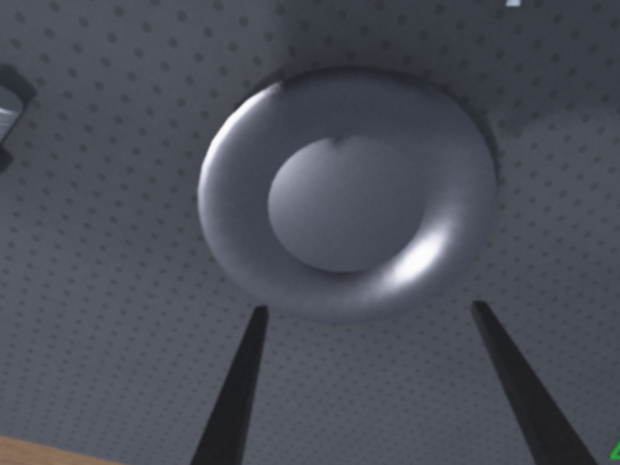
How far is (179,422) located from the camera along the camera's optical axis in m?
0.311

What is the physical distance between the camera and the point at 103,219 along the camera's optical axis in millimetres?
208

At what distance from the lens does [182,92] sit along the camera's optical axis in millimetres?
171

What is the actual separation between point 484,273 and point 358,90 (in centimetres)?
13.4

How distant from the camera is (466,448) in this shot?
0.327 metres

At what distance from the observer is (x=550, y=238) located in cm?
20.6

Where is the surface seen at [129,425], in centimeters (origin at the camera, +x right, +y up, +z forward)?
(-14.0, -15.1, 31.4)

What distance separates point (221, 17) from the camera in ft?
0.506

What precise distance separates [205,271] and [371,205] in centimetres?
10.3

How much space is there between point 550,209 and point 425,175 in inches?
2.93

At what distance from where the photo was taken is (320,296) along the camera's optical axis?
0.220 m

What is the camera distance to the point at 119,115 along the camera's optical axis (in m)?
0.177

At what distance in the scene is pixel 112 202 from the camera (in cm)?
20.2

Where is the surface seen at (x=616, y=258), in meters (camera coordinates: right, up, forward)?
(0.177, -0.015, 0.212)

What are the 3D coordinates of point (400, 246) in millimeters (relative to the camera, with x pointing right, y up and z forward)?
(49, -8, 207)
